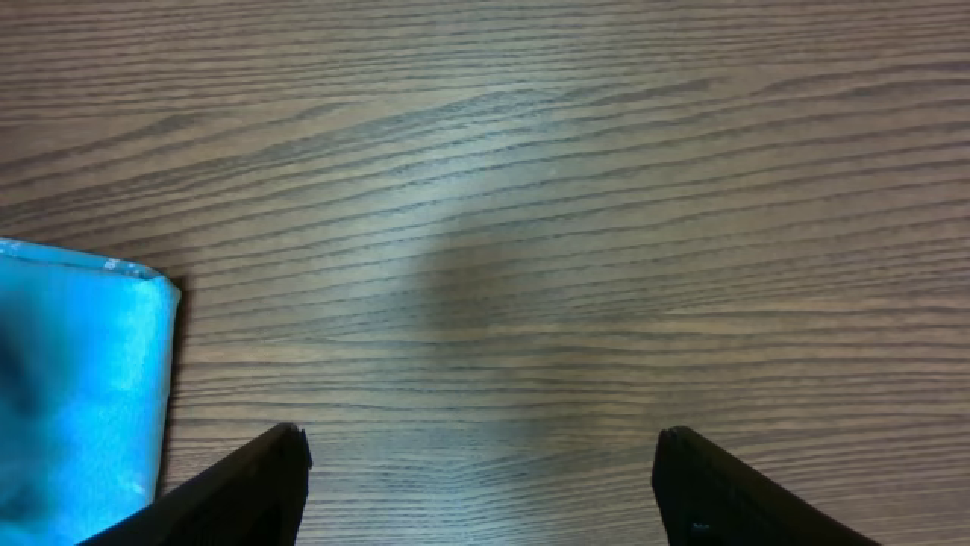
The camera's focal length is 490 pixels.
**Does the clothes seen at (76, 396) lie left or right of the jaws?**
Left.

**8.3 centimetres forward along the gripper axis — would that still leave it short of the clothes seen at (76, 396)? (Y/N)**
Y.

